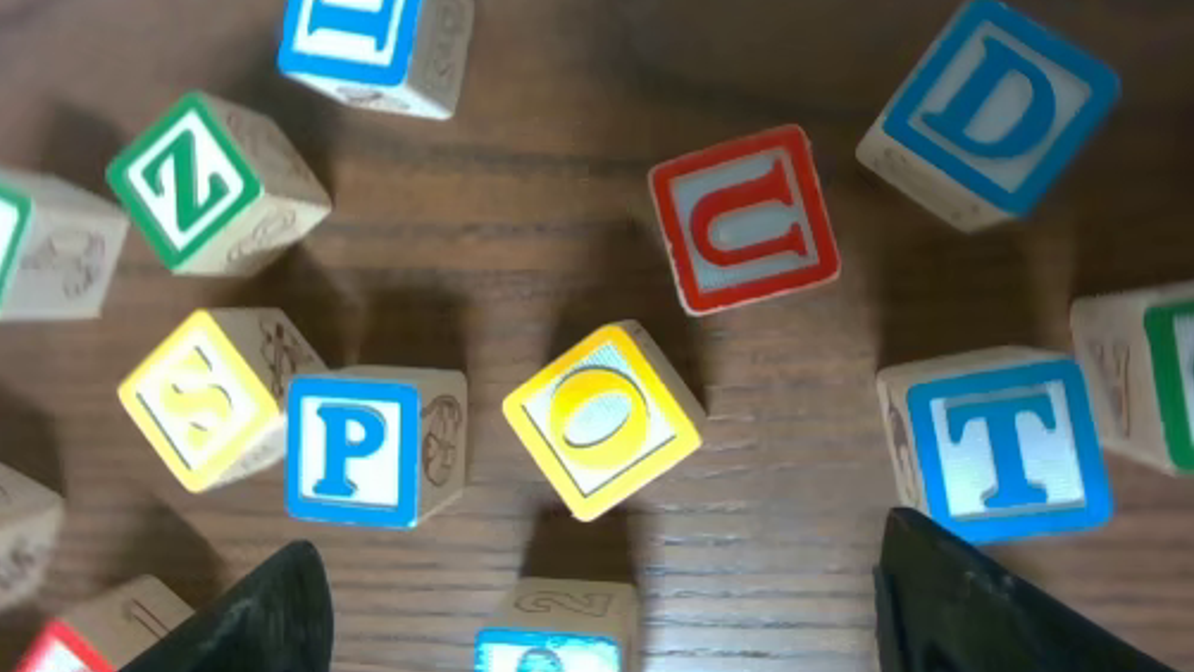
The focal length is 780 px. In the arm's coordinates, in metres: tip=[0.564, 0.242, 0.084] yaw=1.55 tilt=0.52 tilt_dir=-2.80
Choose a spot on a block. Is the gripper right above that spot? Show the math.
Block: pixel (999, 106)
Where the gripper would land: (655, 483)
Gap right in the image: about 0.064 m
Gap up in the image: about 0.073 m
Image right, in the arm's axes = (cos(yaw), sin(yaw)) = (cos(1.55), sin(1.55)) = (0.021, 1.000)
Image up, in the arm's axes = (-sin(yaw), cos(yaw)) = (-1.000, 0.021)
Move = gap right * image right + gap up * image up = 0.064 * (0.021, 1.000) + 0.073 * (-1.000, 0.021) = (-0.072, 0.066) m
Goal = tip + move = (0.564, 0.242) + (-0.072, 0.066) = (0.492, 0.308) m
Distance to move = sqrt((-0.072)^2 + 0.066^2) = 0.098 m
Lined up (within 0.02 m)? 0.098 >= 0.02, so no
